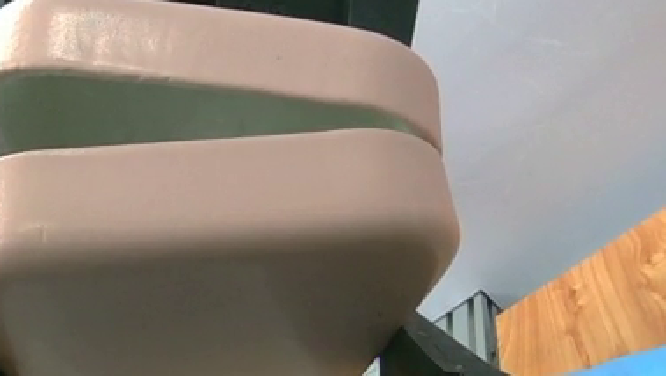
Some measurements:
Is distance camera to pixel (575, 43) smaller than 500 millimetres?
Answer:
No
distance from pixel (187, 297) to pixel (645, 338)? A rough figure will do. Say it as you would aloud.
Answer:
Five hundred eighty-nine millimetres
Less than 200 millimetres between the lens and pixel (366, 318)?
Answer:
Yes
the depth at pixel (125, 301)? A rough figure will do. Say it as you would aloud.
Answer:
Ninety-three millimetres
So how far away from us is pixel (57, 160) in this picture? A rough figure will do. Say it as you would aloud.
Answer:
Eighty-eight millimetres
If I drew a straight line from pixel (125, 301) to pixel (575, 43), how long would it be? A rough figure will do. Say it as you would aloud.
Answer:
Seven hundred three millimetres
